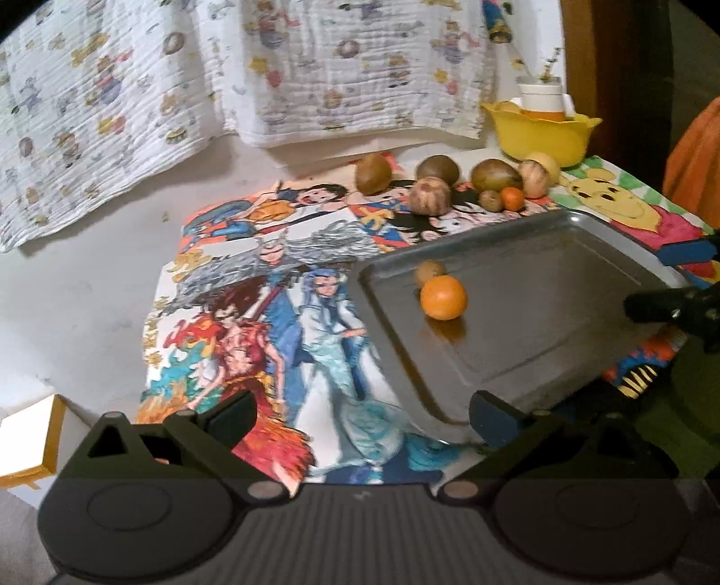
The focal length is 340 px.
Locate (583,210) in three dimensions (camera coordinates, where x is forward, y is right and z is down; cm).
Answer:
(35.6, 28.9, -13.4)

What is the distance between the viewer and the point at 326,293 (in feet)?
0.957

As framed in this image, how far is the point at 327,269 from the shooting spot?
1.039 feet

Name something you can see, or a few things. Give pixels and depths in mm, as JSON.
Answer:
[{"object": "printed cloth", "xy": [252, 315], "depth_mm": 276}]

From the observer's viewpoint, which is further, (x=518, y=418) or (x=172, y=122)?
(x=172, y=122)

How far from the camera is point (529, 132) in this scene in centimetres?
42.7

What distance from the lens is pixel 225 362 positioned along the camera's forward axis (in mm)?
249

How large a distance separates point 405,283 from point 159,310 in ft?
0.802

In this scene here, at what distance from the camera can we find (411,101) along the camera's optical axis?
1.537ft

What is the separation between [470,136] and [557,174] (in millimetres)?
209

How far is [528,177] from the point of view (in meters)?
0.371

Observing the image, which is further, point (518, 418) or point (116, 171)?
point (116, 171)

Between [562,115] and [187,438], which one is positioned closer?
[187,438]

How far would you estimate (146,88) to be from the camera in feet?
1.054

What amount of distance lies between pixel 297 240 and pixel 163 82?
1.057 feet

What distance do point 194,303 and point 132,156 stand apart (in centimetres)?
31.2

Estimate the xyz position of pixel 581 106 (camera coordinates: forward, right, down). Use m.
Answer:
(0.462, 0.432, -0.409)

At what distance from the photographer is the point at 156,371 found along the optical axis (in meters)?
0.244
